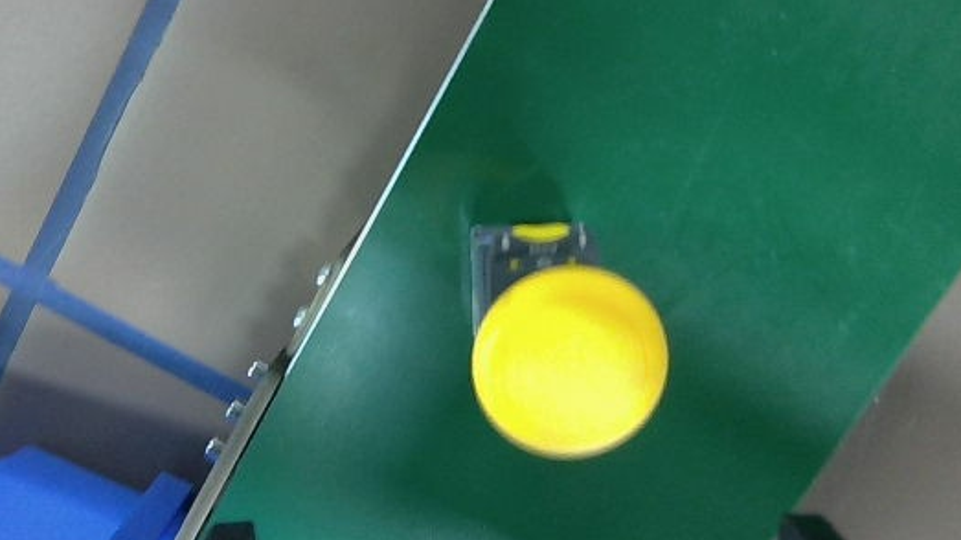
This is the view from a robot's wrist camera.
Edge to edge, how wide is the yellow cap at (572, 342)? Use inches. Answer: 1.5 inches
